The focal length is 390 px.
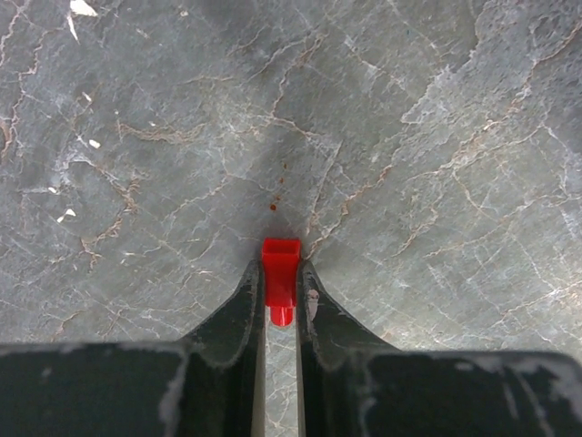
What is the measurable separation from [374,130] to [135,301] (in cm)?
12.0

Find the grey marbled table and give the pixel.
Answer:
[78, 137]

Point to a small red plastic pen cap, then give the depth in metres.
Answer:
(280, 258), 0.138 metres

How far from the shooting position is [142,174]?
0.140 meters

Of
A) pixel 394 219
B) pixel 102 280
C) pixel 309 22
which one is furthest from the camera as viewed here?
pixel 102 280

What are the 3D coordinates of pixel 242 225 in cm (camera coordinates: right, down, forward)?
(-1.8, 0.3, 14.6)

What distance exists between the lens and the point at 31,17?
0.393 feet

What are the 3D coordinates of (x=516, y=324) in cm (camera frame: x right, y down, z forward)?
(8.9, 4.2, 15.5)

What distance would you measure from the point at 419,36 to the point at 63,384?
0.119 metres

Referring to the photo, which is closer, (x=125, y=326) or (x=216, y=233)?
(x=216, y=233)

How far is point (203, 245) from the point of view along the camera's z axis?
0.151m

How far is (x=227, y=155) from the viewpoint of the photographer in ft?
0.441

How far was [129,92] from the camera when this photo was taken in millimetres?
128

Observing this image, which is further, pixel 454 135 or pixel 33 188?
pixel 33 188

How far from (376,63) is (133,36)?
7.5 cm

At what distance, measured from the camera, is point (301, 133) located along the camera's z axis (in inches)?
5.07

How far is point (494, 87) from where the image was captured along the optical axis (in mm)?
118

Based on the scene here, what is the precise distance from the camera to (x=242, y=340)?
0.076 m

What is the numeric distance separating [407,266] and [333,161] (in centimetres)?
5.0
